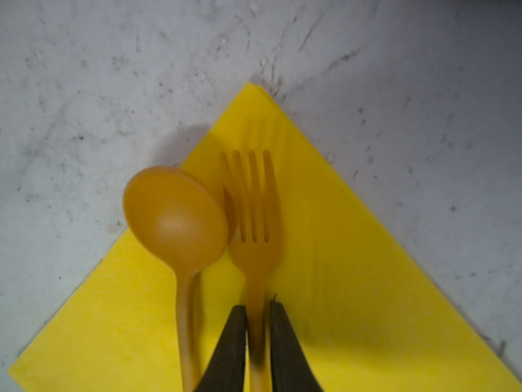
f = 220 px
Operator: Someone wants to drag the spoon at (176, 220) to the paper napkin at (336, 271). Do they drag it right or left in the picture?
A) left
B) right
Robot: B
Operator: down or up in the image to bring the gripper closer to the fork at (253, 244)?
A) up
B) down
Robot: A
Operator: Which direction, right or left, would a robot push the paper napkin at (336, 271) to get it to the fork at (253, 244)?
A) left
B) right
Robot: A
